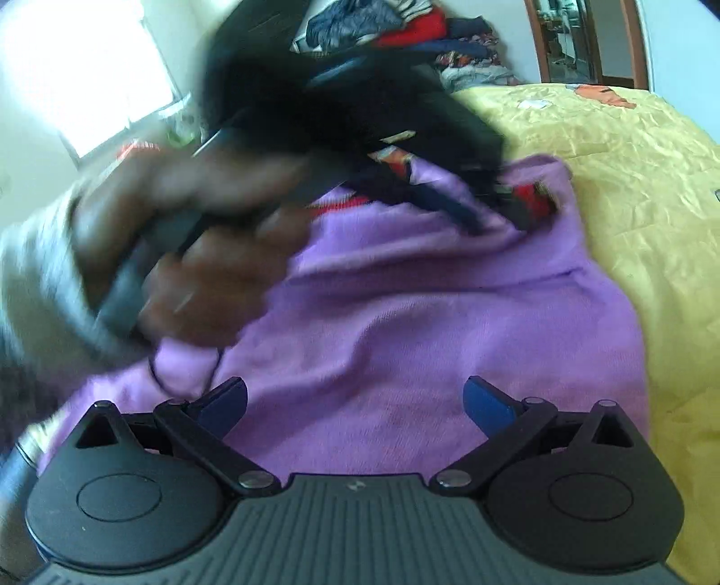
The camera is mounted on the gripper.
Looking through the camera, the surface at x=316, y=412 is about 17 cm away.
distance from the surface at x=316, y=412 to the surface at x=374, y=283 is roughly 10 cm
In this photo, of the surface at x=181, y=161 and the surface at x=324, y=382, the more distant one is the surface at x=324, y=382.
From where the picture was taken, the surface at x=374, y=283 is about 23 cm away.
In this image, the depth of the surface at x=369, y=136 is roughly 13 cm.
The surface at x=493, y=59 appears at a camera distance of 150 cm.
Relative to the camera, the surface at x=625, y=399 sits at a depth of 11 cm.
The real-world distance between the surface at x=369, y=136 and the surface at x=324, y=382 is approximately 13 cm.
